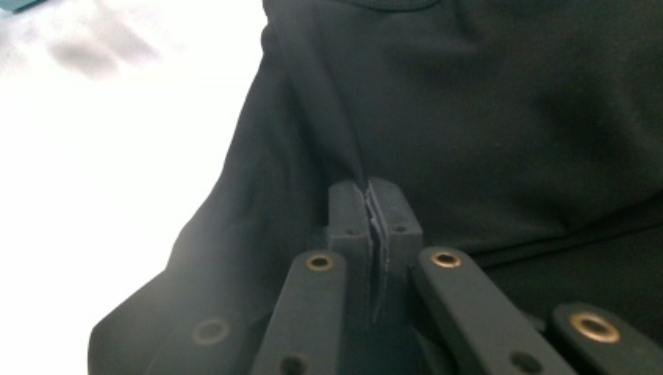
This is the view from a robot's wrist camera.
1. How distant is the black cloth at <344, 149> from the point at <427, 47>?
~6.7 cm
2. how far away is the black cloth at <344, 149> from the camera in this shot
Roughly 11.4 cm from the viewpoint.
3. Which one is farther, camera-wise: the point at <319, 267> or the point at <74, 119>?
The point at <74, 119>, by depth.
